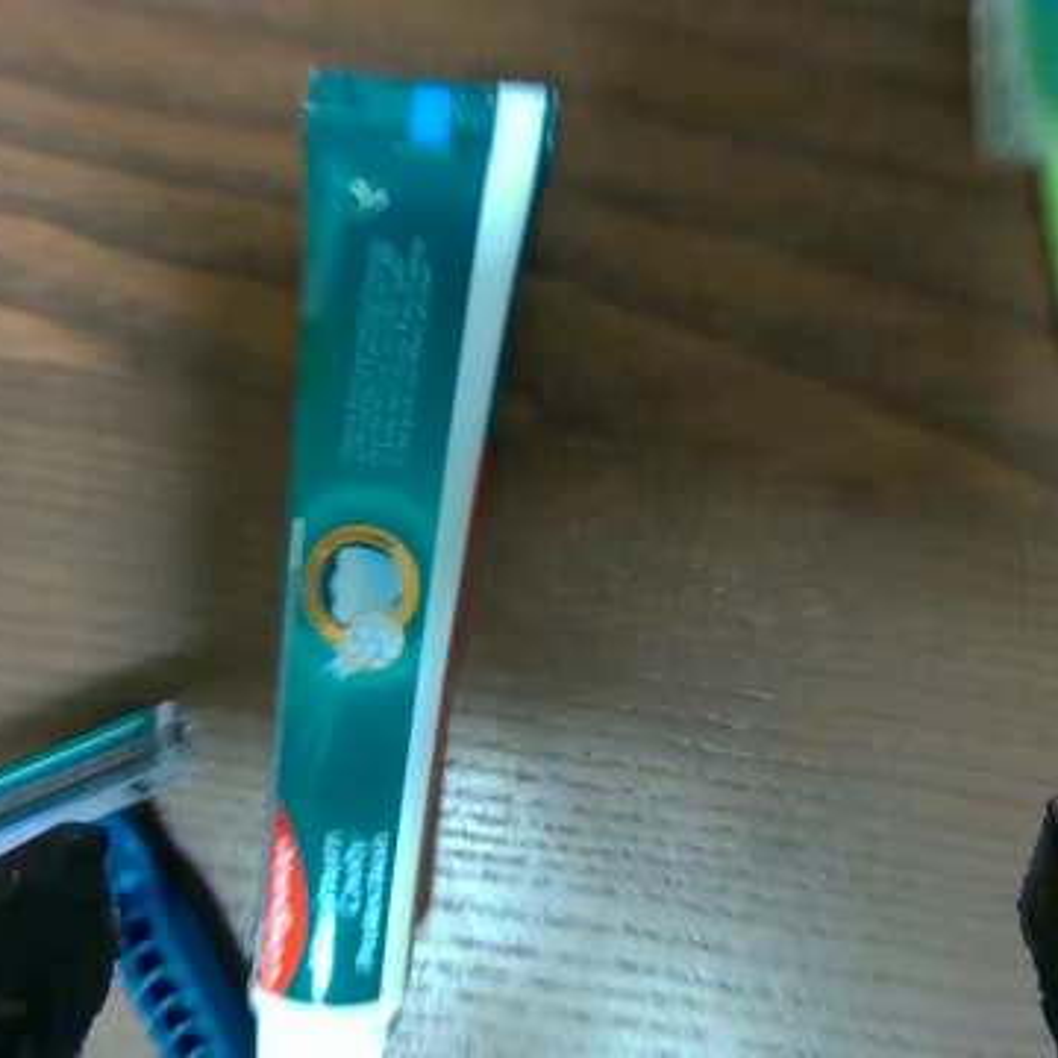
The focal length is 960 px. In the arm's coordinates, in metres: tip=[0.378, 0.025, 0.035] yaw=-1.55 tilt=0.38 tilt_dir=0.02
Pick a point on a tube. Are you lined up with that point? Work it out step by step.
Tube: at (430, 148)
Spot straight below the gripper: (544, 729)
Offset right in the image ≈ -0.015 m
Offset up in the image ≈ 0.080 m
Image right, in the arm's axes = (cos(yaw), sin(yaw)) = (cos(-1.55), sin(-1.55)) = (0.021, -1.000)
Image up, in the arm's axes = (-sin(yaw), cos(yaw)) = (1.000, 0.021)
Move = offset right · image right + offset up · image up = -0.015 · (0.021, -1.000) + 0.080 · (1.000, 0.021) = (0.080, 0.017) m
New position = tip + move = (0.378, 0.025) + (0.080, 0.017) = (0.458, 0.042) m
Length of the move = √(0.080² + 0.017²) = 0.082 m
Lined up (within 0.02 m)? 0.082 ≥ 0.02, so no
